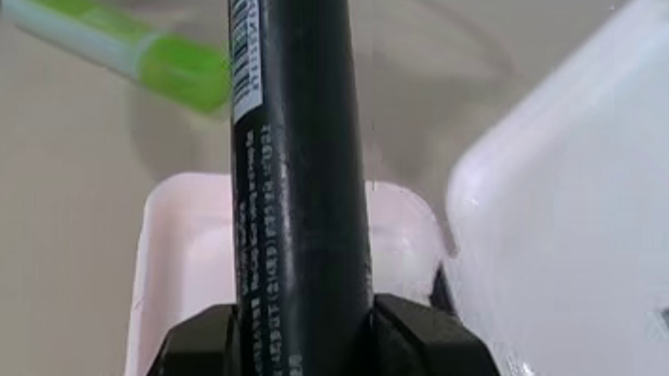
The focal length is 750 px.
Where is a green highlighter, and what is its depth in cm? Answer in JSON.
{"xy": [182, 68], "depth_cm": 28.4}
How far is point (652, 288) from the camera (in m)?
0.162
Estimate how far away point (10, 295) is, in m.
0.224
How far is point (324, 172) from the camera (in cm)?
9.8
